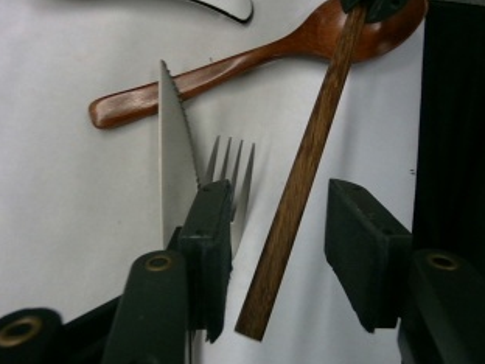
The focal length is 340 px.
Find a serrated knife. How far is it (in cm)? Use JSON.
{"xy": [176, 153], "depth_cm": 15.6}
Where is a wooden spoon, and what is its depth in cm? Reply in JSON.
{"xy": [257, 59], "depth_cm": 17.2}
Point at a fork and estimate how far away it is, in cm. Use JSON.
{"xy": [246, 189], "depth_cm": 16.9}
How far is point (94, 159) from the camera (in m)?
0.170
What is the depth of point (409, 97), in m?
0.182
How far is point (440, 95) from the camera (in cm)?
22.6
